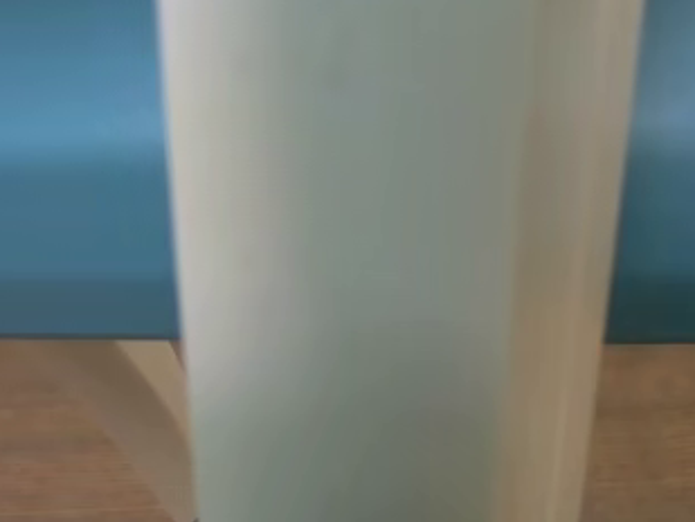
Find the depth of pixel (x=635, y=482). Reply in plain English.
It's about 29.4 centimeters away.
Tell me the distance from the viewpoint to pixel (x=3, y=471). Reply in plain English.
The camera is 33.1 centimeters from pixel (x=3, y=471).
Find the depth of pixel (x=664, y=392). Reply in plain English.
That's 32.9 centimeters.
